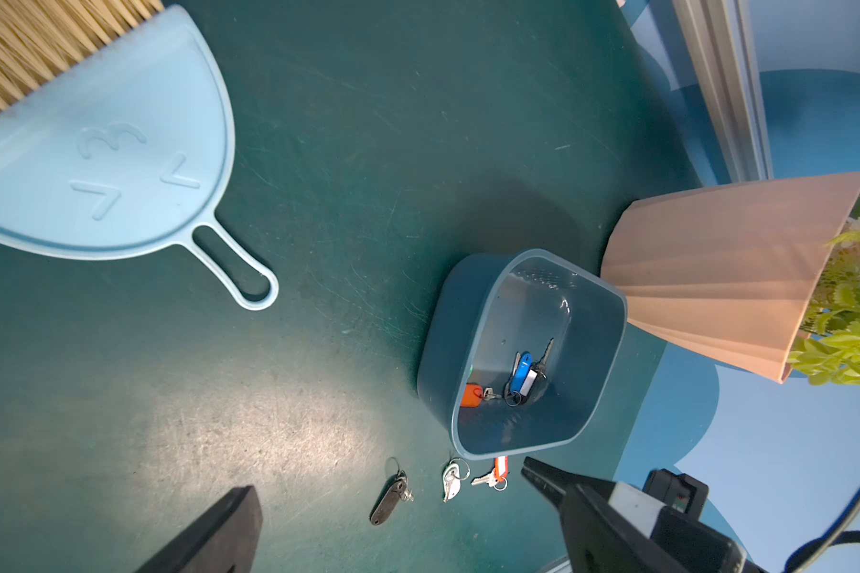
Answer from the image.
If you faced the camera, which of your ears, right or left, would be farther from the pale blue dustpan seen at column 93, row 174? Left
Which of the flowerpot seen at column 714, row 261 or the pale blue dustpan seen at column 93, row 174 could be slid left, as the camera sees it, without getting any closer to the other? The pale blue dustpan
If the robot turned its wrist camera as little as possible so that the flowerpot seen at column 714, row 261 just slipped out of view, would it turn right or left? Left
